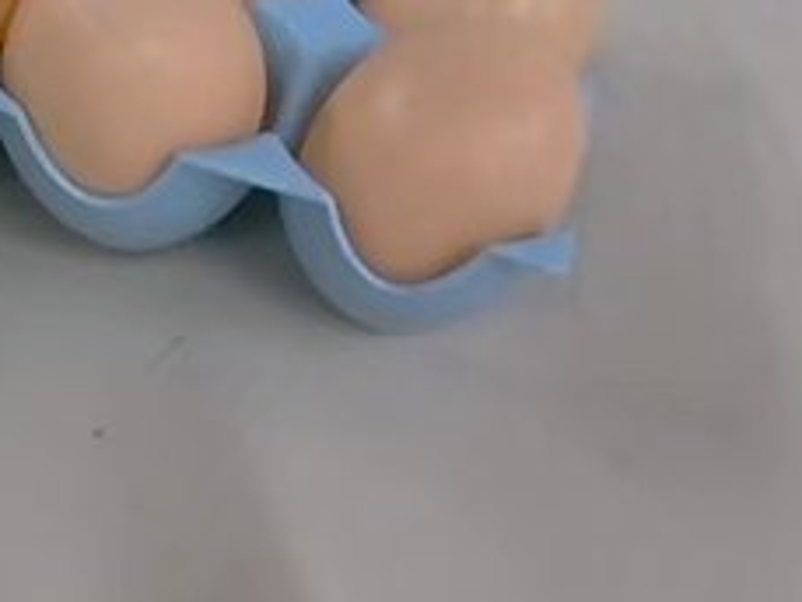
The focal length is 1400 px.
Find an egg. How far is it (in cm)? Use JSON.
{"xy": [450, 138], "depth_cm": 17.9}
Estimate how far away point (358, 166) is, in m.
0.18
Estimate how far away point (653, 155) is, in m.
0.26
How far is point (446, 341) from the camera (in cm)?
21.2
